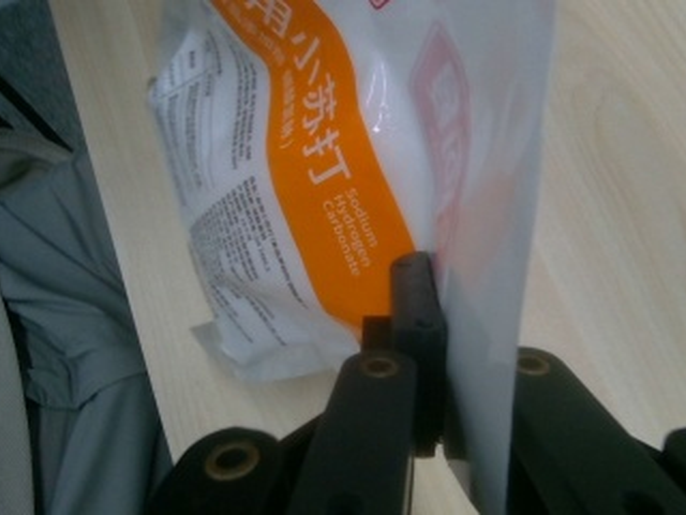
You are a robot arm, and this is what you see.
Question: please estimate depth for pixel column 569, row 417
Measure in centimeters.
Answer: From the viewpoint of this photo, pixel column 569, row 417 is 5.8 cm away.

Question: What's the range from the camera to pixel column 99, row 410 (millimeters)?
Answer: Looking through the camera, pixel column 99, row 410 is about 274 mm away.

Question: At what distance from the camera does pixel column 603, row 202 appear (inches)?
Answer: Seen from the camera, pixel column 603, row 202 lies at a depth of 8.2 in.

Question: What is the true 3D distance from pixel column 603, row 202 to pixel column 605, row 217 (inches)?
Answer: Pixel column 603, row 202 and pixel column 605, row 217 are 0.3 in apart.

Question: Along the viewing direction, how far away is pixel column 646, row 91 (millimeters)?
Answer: In camera coordinates, pixel column 646, row 91 has a depth of 218 mm.

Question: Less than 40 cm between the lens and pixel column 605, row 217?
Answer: Yes

